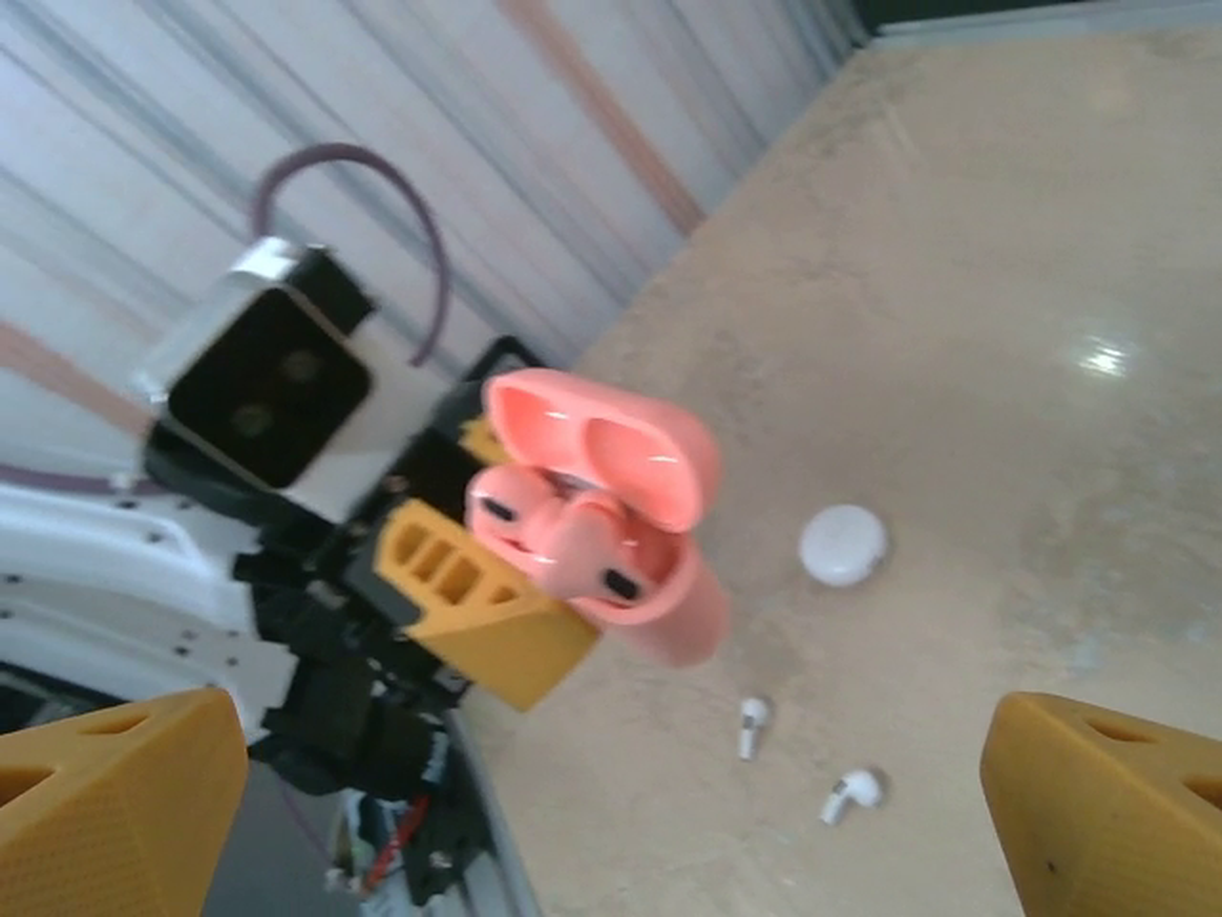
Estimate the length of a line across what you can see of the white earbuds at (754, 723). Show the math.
Physical size ≈ 3.3 cm
Edges: (753, 760), (756, 697)
Size in pixels = sqrt((756 - 753)^2 + (760 - 697)^2) = 63 px
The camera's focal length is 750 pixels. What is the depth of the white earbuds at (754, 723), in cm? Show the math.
Distance from the camera = focal length * physical size / size in pixels = 750 * 3.3 / 63 = 39.3 cm
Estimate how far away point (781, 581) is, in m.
0.462
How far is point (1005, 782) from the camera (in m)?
0.090
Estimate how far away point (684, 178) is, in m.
0.822
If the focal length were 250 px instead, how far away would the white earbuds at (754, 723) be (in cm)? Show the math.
Distance from the camera = focal length * physical size / size in pixels = 250 * 3.3 / 63 = 13.1 cm
